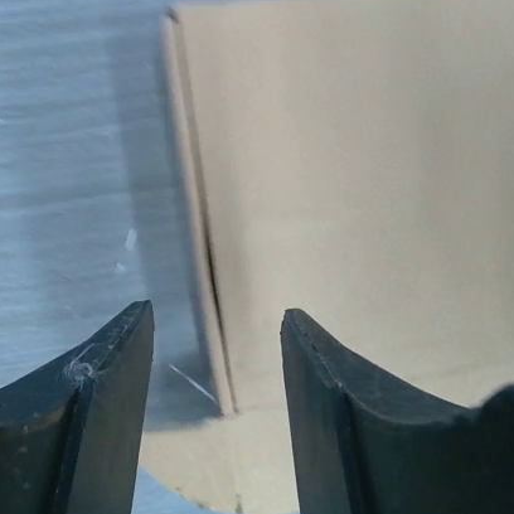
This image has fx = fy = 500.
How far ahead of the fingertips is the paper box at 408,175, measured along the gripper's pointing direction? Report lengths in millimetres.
Approximately 87 mm.

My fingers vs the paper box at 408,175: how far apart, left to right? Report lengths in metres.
Roughly 0.087 m to the right for the paper box at 408,175.

